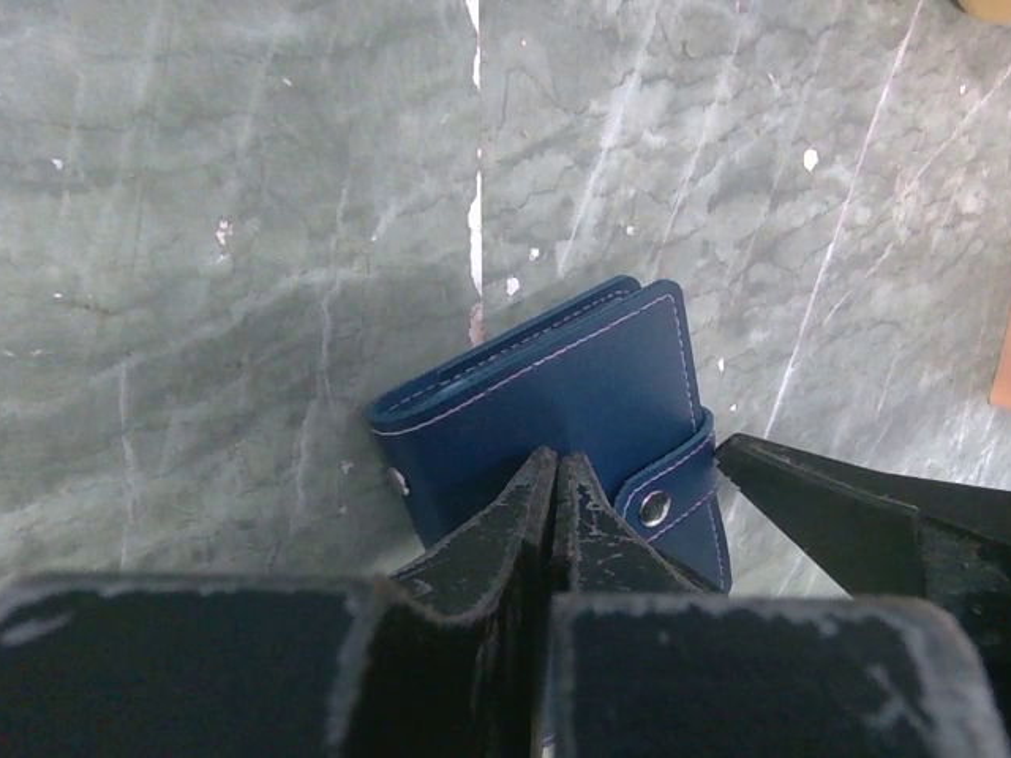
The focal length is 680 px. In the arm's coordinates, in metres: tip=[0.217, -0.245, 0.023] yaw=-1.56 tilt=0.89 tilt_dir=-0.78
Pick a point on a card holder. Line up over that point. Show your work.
Card holder: pixel (577, 386)
Where the gripper would land: (510, 437)
Offset right in the image: about 0.007 m
Offset up in the image: about 0.016 m
Image right, in the arm's axes = (cos(yaw), sin(yaw)) = (cos(-1.56), sin(-1.56)) = (0.011, -1.000)
Image up, in the arm's axes = (-sin(yaw), cos(yaw)) = (1.000, 0.011)
Move = offset right * image right + offset up * image up = 0.007 * (0.011, -1.000) + 0.016 * (1.000, 0.011) = (0.016, -0.007) m
New position = tip + move = (0.217, -0.245) + (0.016, -0.007) = (0.233, -0.252) m
Distance to move = sqrt(0.016^2 + (-0.007)^2) = 0.017 m
Already lined up (within 0.02 m)? 0.017 < 0.02, so yes
